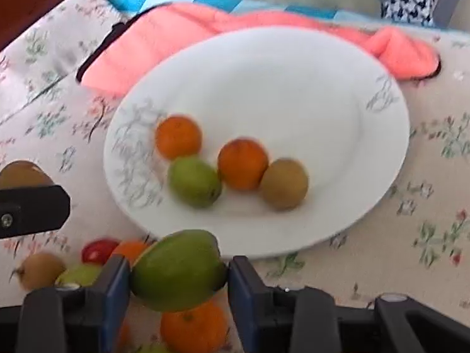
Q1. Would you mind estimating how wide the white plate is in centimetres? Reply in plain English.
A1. The white plate is approximately 20.0 centimeters in width.

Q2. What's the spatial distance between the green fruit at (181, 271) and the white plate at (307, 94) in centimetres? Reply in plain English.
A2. The vector from the green fruit at (181, 271) to the white plate at (307, 94) has a length of 22.3 centimeters.

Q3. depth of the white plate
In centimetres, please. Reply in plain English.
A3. The range from the camera to the white plate is 32.1 centimeters.

